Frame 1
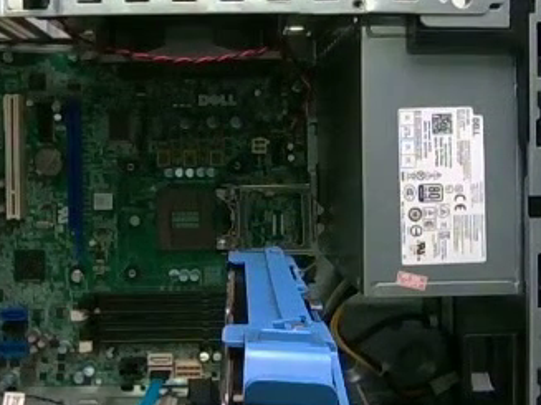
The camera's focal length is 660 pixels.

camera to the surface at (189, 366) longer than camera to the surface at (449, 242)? Yes
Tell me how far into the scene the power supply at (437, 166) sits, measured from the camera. 12.9 inches
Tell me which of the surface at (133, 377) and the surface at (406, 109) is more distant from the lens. The surface at (133, 377)
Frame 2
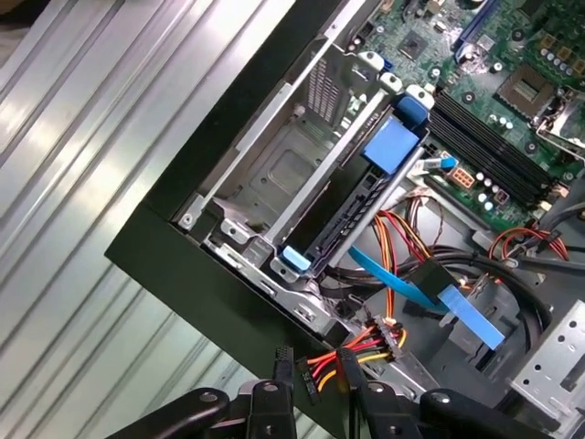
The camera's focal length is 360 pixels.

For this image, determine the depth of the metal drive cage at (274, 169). 14.3 inches
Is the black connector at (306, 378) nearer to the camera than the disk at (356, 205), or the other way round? The black connector
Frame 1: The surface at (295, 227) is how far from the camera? 18.4 inches
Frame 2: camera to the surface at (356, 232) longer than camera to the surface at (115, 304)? No
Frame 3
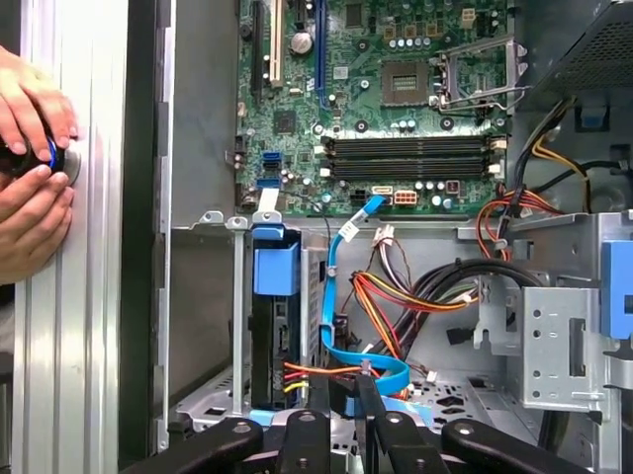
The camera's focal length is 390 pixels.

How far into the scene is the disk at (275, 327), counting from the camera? 9.1 inches
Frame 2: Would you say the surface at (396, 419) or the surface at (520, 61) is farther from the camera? The surface at (520, 61)
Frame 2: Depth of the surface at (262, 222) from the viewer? 13.8 inches
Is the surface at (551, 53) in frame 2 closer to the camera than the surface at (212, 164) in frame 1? Yes
